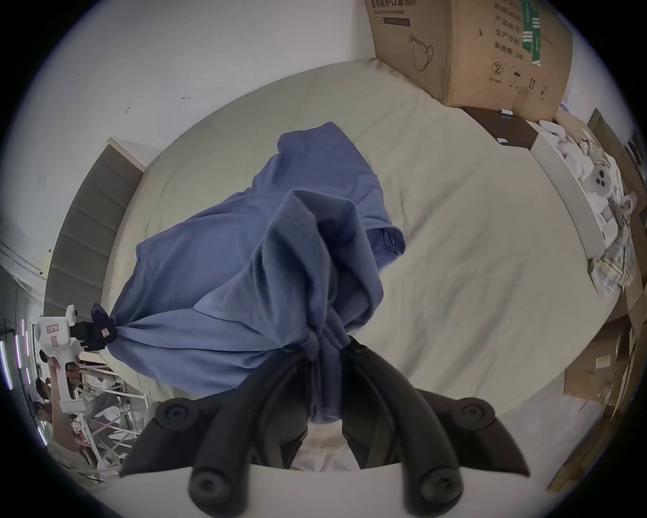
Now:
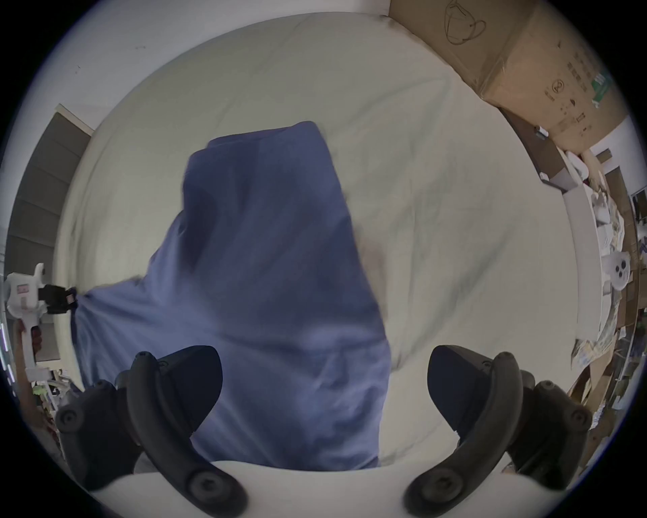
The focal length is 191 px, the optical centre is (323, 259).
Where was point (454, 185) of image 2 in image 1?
[421, 156]
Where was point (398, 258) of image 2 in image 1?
[393, 189]
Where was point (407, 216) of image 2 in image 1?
[394, 172]
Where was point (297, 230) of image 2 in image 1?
[339, 185]
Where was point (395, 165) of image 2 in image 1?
[385, 153]
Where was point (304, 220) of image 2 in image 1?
[343, 181]
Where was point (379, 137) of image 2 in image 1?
[375, 142]
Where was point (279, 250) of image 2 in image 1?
[331, 194]
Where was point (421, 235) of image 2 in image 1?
[404, 179]
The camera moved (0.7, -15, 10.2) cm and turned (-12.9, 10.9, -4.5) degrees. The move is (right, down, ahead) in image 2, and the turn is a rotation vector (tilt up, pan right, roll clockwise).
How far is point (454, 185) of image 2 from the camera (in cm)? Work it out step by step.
Same point in image 1: (421, 156)
Lens distortion: too large to triangulate
Depth by eye ~ 14.6 cm
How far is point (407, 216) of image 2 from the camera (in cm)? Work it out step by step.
Same point in image 1: (394, 172)
Lens distortion: too large to triangulate
Depth by eye ~ 14.4 cm
